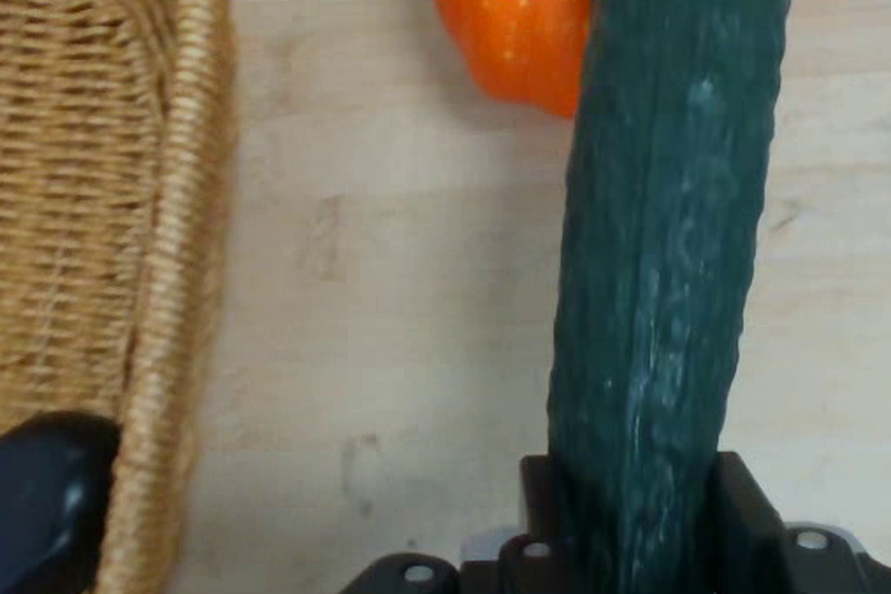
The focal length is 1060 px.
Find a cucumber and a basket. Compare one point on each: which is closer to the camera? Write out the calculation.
Cucumber: at (680, 79), depth ≈ 17.2 cm
Basket: at (64, 97), depth ≈ 31.3 cm
Depths: 17.2 < 31.3
Closer to the camera: cucumber
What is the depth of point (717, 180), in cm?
17.4
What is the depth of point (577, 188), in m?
0.186
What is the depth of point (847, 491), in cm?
27.4
